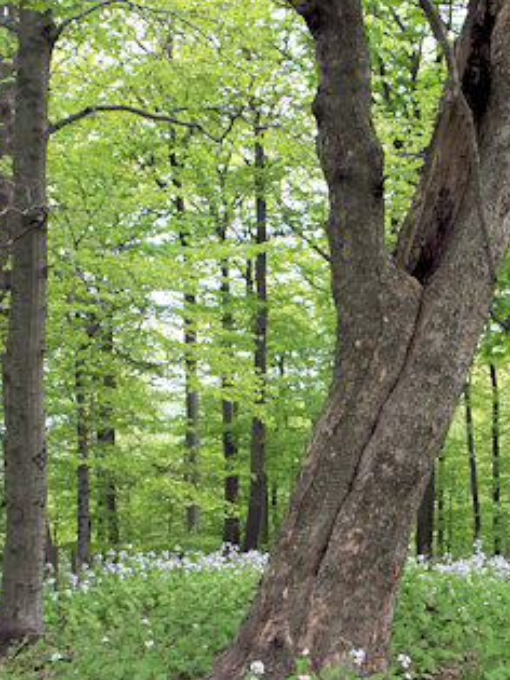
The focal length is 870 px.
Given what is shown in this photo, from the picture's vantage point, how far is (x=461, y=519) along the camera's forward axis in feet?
85.0

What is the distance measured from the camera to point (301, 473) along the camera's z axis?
201 inches

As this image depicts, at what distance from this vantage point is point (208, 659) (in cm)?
563

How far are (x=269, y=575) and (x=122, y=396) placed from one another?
25.7ft

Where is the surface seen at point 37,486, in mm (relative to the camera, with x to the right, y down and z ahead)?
(-1825, 1245, 7475)

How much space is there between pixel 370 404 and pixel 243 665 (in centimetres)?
161

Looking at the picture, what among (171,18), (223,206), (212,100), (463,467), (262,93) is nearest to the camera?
(171,18)

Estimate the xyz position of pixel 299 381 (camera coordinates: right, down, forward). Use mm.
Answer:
(879, 810, 17043)

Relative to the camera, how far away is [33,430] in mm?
7515

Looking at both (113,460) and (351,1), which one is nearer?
(351,1)

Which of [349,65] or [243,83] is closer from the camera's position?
[349,65]

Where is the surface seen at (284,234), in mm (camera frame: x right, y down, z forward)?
(559, -1975, 16363)

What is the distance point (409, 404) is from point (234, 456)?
1300 cm

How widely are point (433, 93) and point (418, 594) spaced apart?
22.4 ft

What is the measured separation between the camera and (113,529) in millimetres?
18767

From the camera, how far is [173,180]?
16.6 meters

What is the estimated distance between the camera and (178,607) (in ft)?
23.1

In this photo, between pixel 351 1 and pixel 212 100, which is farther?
pixel 212 100

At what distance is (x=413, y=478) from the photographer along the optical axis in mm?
4845

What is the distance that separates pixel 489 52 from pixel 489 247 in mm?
1251

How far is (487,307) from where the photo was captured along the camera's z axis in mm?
5108

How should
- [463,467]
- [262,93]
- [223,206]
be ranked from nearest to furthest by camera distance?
[262,93] → [223,206] → [463,467]

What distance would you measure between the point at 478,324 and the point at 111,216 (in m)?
7.34
